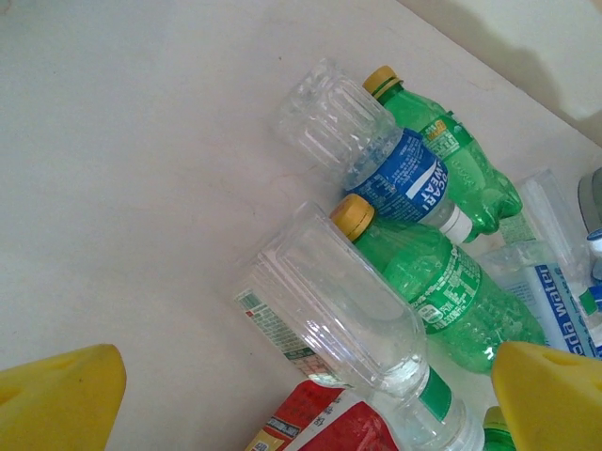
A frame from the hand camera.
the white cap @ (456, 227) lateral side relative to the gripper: right
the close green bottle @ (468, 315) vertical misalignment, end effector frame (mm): 71 down
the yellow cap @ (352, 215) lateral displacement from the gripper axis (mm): 27 right
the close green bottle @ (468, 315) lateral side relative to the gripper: right
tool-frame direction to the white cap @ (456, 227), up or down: down
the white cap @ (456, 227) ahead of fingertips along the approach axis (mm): 169
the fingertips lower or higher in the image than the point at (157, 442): higher
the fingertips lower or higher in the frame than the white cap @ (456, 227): lower
